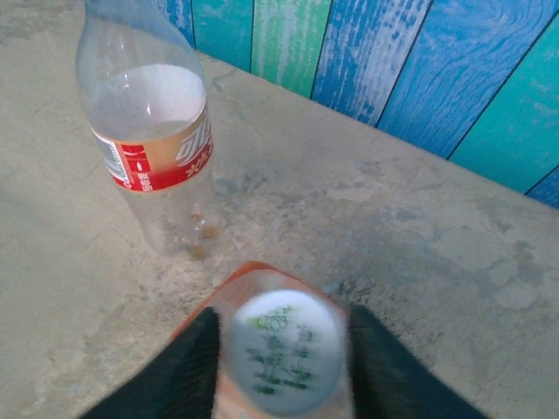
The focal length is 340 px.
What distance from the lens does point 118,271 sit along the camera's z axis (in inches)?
11.64

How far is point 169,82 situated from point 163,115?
0.016 m

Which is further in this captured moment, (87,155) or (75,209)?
(87,155)

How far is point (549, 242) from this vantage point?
1.145ft

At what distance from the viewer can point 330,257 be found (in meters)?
0.320

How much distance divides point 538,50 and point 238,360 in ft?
1.180

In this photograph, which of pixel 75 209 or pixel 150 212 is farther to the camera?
pixel 75 209

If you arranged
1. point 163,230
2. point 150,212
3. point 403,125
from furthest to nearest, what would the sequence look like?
point 403,125, point 163,230, point 150,212

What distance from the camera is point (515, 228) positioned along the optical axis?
0.355 meters

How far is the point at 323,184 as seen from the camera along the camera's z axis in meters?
0.364

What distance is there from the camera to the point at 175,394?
6.4 centimetres

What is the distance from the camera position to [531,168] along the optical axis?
373 mm

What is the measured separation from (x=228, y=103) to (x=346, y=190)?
18.2 cm

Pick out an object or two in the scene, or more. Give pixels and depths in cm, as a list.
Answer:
- white cap [281, 353]: 9.5 cm

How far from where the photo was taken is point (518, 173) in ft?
1.259

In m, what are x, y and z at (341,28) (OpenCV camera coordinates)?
(0.067, -0.195, 0.370)

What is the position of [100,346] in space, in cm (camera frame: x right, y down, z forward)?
(-13.9, 10.8, 26.3)

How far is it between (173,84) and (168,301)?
19.0cm
